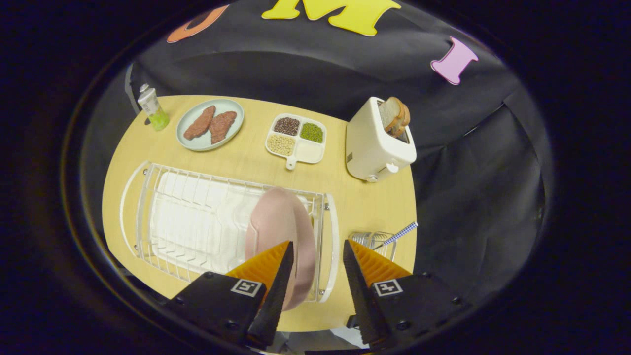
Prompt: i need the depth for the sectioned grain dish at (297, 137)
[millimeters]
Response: around 427 millimeters

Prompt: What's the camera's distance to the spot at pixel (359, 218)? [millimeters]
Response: around 403 millimeters

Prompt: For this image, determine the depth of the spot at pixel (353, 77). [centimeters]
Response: around 41.2 centimeters

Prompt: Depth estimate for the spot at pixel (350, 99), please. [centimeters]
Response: around 51.5 centimeters

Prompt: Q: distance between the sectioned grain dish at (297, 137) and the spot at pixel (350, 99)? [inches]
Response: around 11.4 inches

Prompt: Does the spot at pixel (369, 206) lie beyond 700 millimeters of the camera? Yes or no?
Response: no

